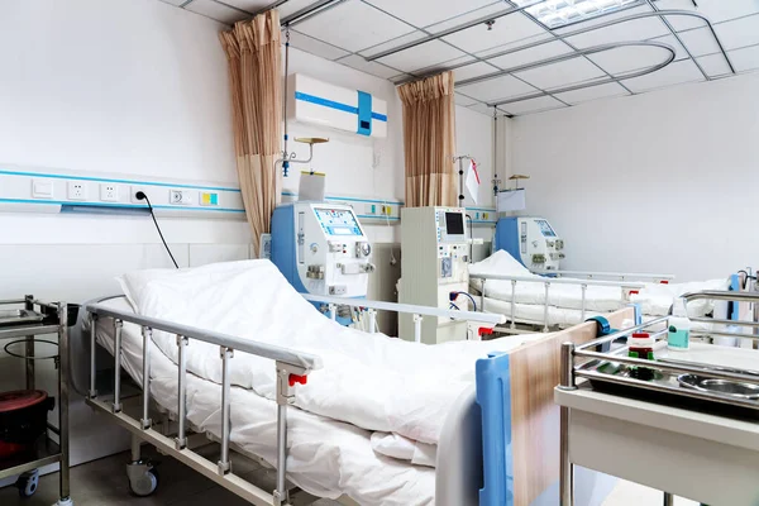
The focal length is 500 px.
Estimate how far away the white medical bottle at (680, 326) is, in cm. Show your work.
Endpoints: (679, 296), (678, 349)
Real span ≈ 14.5 cm
Apparent span = √((679 - 678)² + (349 - 296)²) = 53 px
Distance from the camera = focal length · real span / apparent span = 500 · 14.5 / 53 = 136.8 cm
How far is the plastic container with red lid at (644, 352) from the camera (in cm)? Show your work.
Endpoints: (640, 331), (642, 380)
Real span ≈ 11.1 cm
Apparent span = √((642 - 640)² + (380 - 331)²) = 49 px
Distance from the camera = focal length · real span / apparent span = 500 · 11.1 / 49 = 113.3 cm
